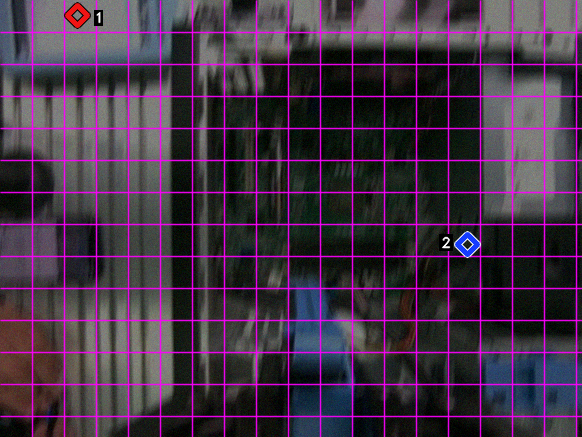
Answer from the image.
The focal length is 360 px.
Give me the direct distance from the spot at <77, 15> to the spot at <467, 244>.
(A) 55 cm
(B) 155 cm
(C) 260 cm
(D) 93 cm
A
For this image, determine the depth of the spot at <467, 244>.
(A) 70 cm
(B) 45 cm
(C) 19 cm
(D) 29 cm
B
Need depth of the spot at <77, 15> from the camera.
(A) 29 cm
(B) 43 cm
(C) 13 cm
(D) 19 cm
B
